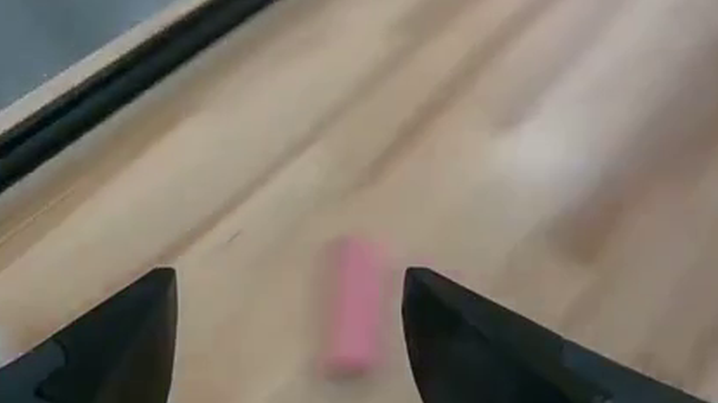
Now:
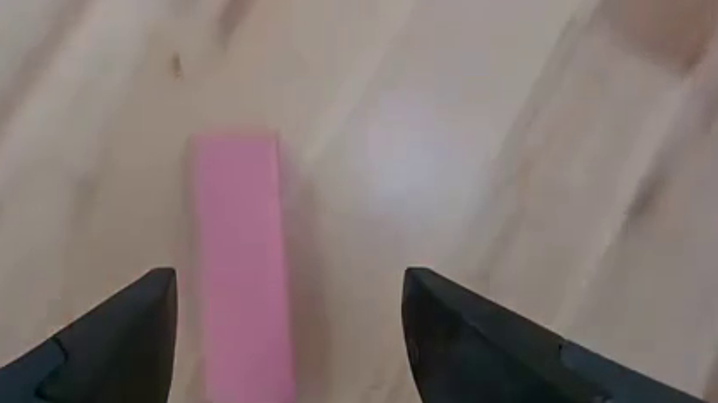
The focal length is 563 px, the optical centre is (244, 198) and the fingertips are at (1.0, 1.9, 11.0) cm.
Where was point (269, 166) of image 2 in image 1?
[369, 261]
